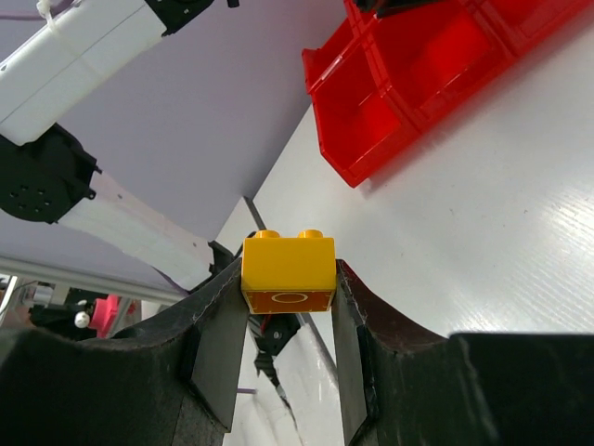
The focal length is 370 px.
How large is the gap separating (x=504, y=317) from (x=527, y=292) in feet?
0.099

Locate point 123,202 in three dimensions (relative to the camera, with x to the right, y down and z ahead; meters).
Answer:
(-0.212, -0.022, 0.425)

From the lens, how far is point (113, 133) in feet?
2.222

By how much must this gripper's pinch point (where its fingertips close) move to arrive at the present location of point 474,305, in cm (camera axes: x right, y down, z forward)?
(17.0, 6.3, 20.1)

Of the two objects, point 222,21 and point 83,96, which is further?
point 222,21

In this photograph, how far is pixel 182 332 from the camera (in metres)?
0.075

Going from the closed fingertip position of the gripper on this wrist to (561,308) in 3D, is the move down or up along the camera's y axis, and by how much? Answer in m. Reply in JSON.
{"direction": "down", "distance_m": 0.053}

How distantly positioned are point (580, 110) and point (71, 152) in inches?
19.92

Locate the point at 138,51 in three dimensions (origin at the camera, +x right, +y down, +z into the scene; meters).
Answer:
(-0.142, -0.145, 0.310)

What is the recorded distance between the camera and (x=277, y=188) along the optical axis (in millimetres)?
741

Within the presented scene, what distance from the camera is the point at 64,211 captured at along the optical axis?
1.235 ft

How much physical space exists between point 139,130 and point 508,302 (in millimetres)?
664

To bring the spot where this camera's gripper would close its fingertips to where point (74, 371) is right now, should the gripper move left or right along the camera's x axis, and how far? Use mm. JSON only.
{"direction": "left", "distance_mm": 22}

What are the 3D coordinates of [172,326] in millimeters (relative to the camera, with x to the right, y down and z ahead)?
(-29, 23, 79)

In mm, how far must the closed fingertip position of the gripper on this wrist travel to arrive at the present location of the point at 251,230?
606

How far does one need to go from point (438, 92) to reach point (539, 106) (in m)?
0.102

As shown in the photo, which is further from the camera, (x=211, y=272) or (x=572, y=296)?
(x=211, y=272)

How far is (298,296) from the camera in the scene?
13.1 cm

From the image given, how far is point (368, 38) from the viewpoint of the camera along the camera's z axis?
1.633ft

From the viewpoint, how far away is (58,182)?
35.5 centimetres

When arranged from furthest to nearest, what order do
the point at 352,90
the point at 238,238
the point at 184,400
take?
the point at 238,238 → the point at 352,90 → the point at 184,400

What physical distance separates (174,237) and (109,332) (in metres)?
1.133

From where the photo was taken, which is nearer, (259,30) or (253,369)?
(253,369)

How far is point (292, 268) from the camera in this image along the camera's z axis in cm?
12.8

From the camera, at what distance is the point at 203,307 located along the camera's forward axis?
3.63 inches

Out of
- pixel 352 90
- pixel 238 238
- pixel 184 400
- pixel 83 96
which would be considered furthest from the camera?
pixel 238 238

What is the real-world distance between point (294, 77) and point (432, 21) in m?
0.316
